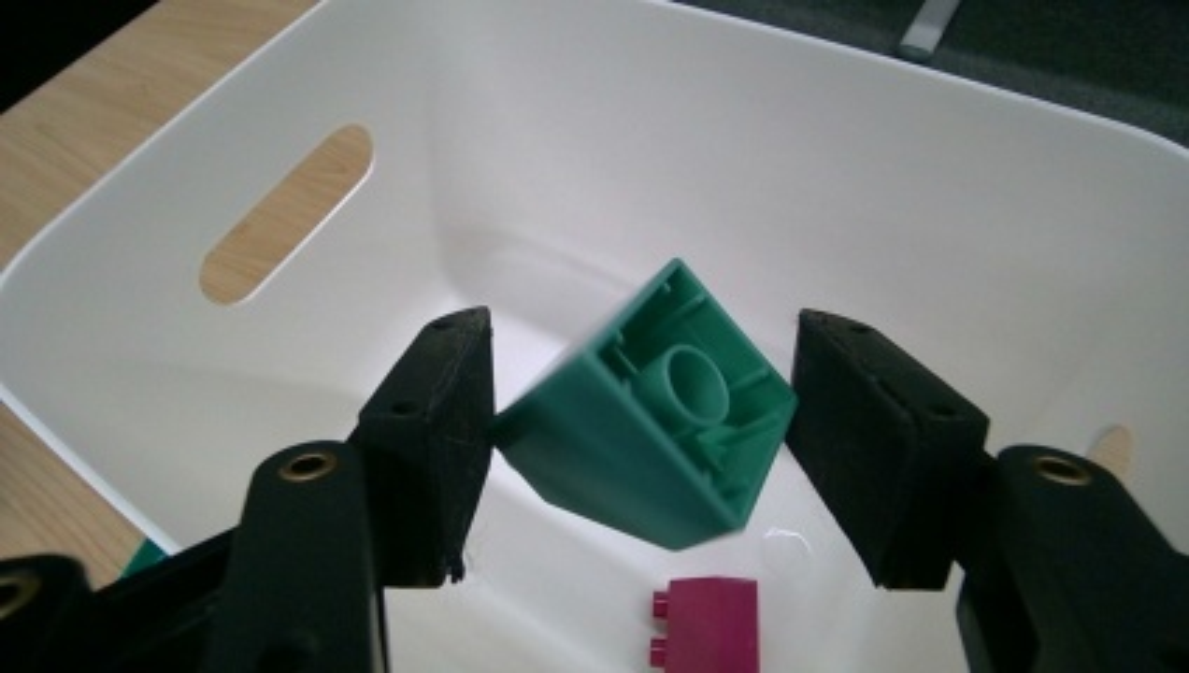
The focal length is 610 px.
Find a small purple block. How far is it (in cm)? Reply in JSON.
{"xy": [708, 618], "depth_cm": 21.0}
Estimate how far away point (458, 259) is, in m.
0.304
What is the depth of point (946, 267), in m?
0.190
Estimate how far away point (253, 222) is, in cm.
35.6
